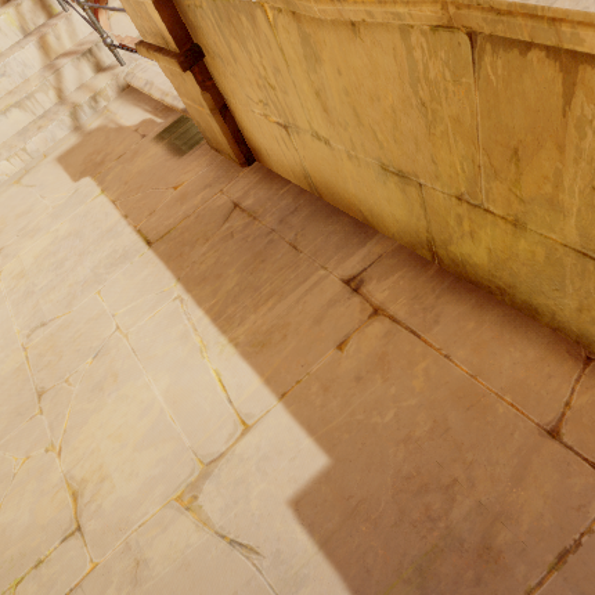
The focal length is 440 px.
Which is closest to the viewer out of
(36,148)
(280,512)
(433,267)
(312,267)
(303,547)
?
(303,547)

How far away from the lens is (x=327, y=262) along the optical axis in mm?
2242

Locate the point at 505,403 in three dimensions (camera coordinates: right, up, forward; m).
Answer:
(0.73, -0.38, 1.51)

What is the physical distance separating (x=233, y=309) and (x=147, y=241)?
3.38ft

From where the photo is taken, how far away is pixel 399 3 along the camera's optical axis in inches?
46.1

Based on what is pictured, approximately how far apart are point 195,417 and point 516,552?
1337 millimetres

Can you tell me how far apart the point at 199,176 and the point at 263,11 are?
1.58 m

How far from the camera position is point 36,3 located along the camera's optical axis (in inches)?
206

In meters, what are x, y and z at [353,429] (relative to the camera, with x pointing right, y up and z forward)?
(0.22, -0.51, 1.66)

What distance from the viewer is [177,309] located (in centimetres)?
245

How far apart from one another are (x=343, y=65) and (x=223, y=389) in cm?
137

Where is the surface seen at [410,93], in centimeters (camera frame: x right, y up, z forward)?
(34, 61, 139)

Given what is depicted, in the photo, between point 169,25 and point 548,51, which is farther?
point 169,25

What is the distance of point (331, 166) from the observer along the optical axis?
2.18 meters

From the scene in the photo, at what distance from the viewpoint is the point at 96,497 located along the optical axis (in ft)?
6.23

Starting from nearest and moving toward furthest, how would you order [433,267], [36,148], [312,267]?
[433,267]
[312,267]
[36,148]

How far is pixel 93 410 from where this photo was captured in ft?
7.29

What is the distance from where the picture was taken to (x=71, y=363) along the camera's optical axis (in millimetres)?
2507

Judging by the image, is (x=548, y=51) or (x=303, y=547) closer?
(x=548, y=51)

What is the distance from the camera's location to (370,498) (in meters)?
1.48

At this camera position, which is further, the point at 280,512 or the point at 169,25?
the point at 169,25

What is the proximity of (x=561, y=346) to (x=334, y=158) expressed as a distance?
1242 mm

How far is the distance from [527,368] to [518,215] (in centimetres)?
57
